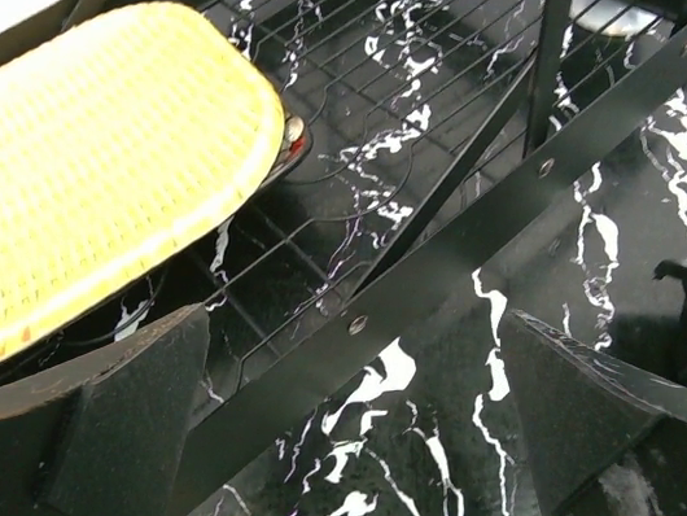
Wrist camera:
Operator: Relative to the camera, is the surface at (587, 5) farther off than the surface at (195, 157)? True or false?
Robot: true
Operator: Relative to the camera, is the surface at (219, 205) farther off than the surface at (189, 349)? True or false?
Robot: true
Operator: Relative to the camera, is the surface at (289, 13) farther off than the surface at (267, 339)? True or false?
Robot: true
Operator: What's the z-distance of the surface at (267, 374) from the camera, in inches? Answer in a sentence.
Robot: It's about 6.0 inches away.
Operator: Estimate how far the surface at (267, 374) lies from the surface at (189, 349) in the physical scene. Report lengths in inches. Tell me briefly.
Robot: Estimated: 1.1 inches.
Operator: Find the distance between the surface at (219, 205) and the surface at (289, 13). Report lengths in inches. Tell me briefly.
Robot: ~8.9 inches
Operator: I want to know how far the surface at (195, 157) is from the surface at (587, 5). Report lengths in inches. Tell me briefly.
Robot: roughly 10.0 inches
